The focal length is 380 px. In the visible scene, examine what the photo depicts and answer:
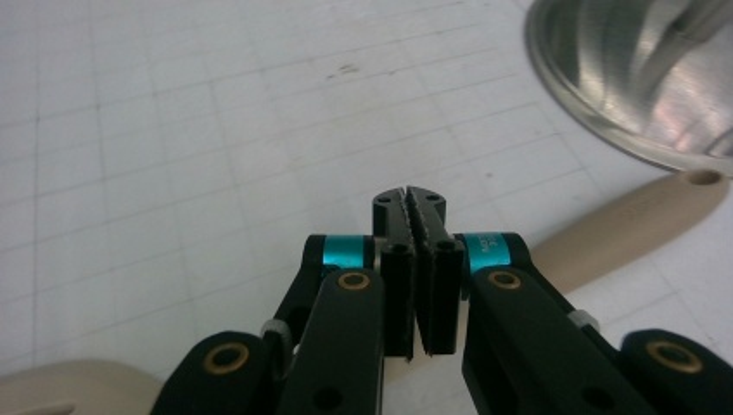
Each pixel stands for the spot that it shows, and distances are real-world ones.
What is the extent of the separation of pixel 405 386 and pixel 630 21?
0.218 meters

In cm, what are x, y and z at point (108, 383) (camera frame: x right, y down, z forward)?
(-7.1, 4.8, 10.2)

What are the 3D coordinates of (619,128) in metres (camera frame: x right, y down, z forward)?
(0.115, -0.035, 0.169)

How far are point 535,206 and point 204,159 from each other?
0.135 metres

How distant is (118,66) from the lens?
0.566ft

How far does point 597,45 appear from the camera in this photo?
0.191 meters

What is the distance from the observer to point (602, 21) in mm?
201

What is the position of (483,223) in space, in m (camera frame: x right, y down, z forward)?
(0.045, 0.007, 0.146)

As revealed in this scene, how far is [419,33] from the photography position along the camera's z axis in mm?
195

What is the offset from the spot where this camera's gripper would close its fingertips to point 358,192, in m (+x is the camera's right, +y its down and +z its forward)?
(-0.012, -0.012, 0.037)

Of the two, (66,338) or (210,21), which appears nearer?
(66,338)

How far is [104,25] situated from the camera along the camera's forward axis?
0.605ft

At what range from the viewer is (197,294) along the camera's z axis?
0.127 metres

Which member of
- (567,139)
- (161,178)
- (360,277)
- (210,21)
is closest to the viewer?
(360,277)

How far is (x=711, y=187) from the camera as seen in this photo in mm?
157

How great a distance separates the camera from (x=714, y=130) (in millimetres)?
166

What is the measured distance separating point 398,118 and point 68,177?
0.135 metres

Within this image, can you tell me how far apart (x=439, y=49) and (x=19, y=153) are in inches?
7.48

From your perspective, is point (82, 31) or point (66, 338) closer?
point (66, 338)

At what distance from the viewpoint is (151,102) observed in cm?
16.4

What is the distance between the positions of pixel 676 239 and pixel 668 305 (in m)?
0.030

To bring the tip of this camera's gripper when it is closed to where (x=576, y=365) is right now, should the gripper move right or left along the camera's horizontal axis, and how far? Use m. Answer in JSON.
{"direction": "right", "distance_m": 0.017}

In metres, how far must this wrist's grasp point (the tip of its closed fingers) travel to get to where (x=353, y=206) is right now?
0.037

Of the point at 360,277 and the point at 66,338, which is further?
the point at 66,338

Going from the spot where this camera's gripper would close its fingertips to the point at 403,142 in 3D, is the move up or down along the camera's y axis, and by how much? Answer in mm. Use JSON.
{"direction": "up", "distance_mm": 34}

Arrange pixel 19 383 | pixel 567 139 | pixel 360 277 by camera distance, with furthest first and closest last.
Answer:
1. pixel 567 139
2. pixel 19 383
3. pixel 360 277
